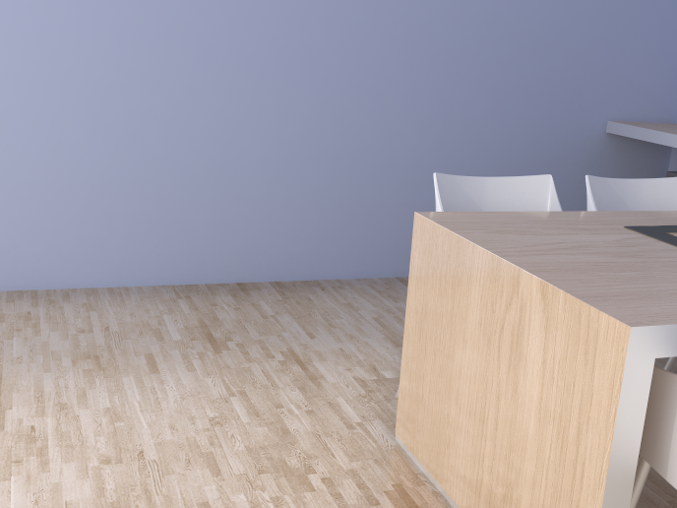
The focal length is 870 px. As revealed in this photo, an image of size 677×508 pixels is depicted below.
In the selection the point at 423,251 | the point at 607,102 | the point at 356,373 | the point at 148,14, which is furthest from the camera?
the point at 607,102

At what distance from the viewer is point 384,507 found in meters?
2.29

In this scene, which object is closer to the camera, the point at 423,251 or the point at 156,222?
the point at 423,251

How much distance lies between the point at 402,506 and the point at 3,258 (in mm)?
2308

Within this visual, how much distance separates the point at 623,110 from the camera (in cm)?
466

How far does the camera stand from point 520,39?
14.3ft

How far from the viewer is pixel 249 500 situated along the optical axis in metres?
2.29

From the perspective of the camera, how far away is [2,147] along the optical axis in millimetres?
3713

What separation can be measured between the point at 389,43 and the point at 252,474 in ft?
7.85

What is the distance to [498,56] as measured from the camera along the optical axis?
14.2 ft

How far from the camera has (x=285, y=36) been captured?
3.97 m

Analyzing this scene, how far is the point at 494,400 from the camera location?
82.0 inches

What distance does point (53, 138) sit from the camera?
377 cm

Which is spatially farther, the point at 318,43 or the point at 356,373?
the point at 318,43

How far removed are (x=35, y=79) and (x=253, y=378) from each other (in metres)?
1.61

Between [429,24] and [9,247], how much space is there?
2159 mm

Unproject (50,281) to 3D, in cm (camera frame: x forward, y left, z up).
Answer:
(392, 126, -12)

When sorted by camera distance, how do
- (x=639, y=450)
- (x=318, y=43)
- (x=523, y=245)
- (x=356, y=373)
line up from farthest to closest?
(x=318, y=43) > (x=356, y=373) > (x=523, y=245) > (x=639, y=450)

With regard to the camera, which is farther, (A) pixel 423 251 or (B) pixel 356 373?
(B) pixel 356 373

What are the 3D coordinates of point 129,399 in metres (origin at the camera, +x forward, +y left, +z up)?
(2.86, 0.68, -0.47)

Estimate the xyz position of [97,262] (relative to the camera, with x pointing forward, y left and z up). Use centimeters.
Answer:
(396, 107, -4)

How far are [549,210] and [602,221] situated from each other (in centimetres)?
34

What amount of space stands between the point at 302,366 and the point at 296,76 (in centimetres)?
148
